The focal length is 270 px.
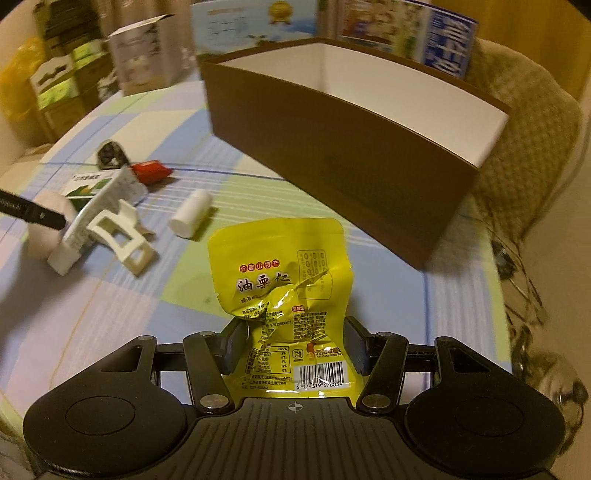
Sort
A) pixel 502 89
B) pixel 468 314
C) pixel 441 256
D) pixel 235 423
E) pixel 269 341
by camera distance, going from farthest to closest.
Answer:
pixel 502 89 → pixel 441 256 → pixel 468 314 → pixel 269 341 → pixel 235 423

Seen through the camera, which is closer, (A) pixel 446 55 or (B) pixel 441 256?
(B) pixel 441 256

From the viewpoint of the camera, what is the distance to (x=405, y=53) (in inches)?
16.48

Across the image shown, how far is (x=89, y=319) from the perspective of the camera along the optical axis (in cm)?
19.0

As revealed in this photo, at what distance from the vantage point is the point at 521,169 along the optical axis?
21.39 inches

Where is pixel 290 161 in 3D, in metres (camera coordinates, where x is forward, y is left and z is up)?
(0.281, 0.005, 0.099)

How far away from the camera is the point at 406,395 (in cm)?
15.5

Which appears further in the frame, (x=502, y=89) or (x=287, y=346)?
(x=502, y=89)

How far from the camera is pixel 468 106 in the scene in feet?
0.951

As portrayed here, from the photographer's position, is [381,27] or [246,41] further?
[246,41]

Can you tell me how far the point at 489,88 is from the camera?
1.425ft

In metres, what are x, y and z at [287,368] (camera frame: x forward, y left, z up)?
(0.112, 0.003, -0.049)

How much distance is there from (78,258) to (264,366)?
0.799 ft

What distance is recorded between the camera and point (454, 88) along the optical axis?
0.289 meters

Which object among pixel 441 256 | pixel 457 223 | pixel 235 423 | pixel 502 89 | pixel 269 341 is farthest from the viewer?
pixel 502 89

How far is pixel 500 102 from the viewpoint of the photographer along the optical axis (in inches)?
9.87

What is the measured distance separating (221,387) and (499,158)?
794 millimetres

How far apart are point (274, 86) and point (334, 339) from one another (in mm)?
224

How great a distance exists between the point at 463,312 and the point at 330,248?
0.163 m

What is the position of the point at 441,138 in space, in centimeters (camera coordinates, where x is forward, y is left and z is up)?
(35.9, -22.7, 18.2)

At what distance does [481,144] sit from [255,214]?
335 mm

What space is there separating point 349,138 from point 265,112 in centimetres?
10.5

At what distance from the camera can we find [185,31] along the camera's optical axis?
513mm
